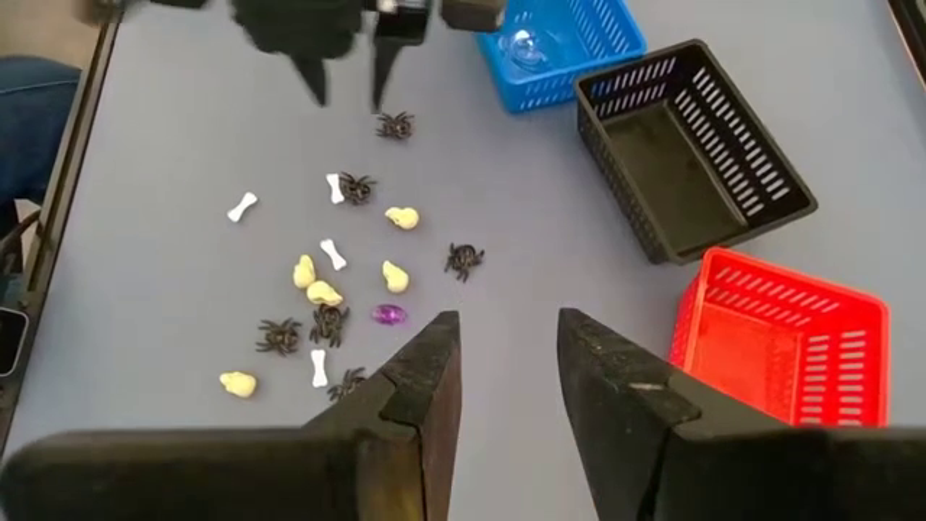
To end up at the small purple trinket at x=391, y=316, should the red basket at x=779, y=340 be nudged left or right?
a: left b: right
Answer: a
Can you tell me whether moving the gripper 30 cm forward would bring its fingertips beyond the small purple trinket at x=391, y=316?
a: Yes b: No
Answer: a
